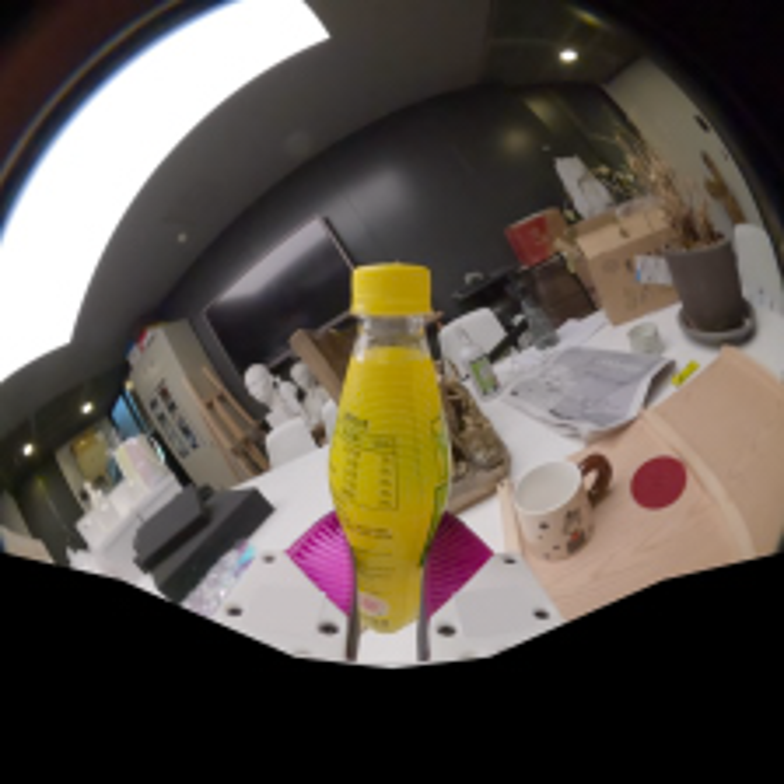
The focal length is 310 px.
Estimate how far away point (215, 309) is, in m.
2.507
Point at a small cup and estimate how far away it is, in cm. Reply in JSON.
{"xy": [540, 495], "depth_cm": 33.5}
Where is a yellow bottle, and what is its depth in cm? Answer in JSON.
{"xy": [390, 460], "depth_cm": 9.7}
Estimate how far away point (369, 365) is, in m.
0.097
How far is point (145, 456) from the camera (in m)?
1.343
